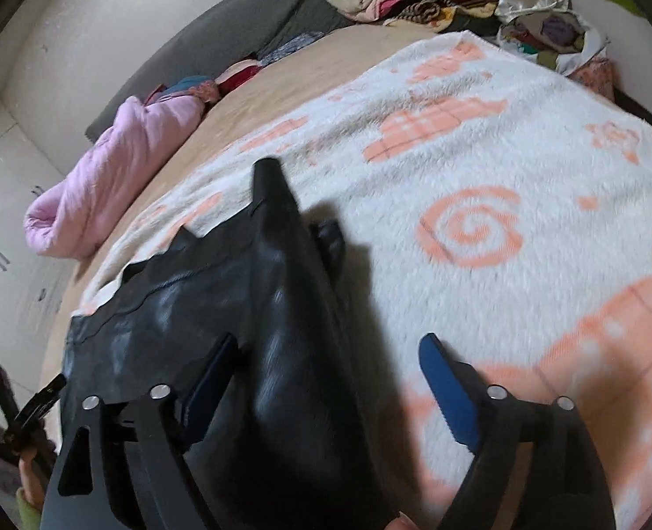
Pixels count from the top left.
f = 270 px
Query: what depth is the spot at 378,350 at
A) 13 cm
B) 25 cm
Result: A) 13 cm
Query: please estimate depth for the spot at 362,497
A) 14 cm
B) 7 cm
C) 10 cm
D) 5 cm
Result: B) 7 cm
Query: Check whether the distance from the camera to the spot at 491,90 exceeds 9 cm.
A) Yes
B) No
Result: A) Yes
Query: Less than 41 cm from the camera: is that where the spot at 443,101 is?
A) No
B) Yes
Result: B) Yes
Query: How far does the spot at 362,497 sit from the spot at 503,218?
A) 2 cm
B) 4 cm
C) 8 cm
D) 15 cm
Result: D) 15 cm
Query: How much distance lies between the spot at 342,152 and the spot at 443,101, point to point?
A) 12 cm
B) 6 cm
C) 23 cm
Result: A) 12 cm
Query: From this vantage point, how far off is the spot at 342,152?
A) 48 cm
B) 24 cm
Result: B) 24 cm
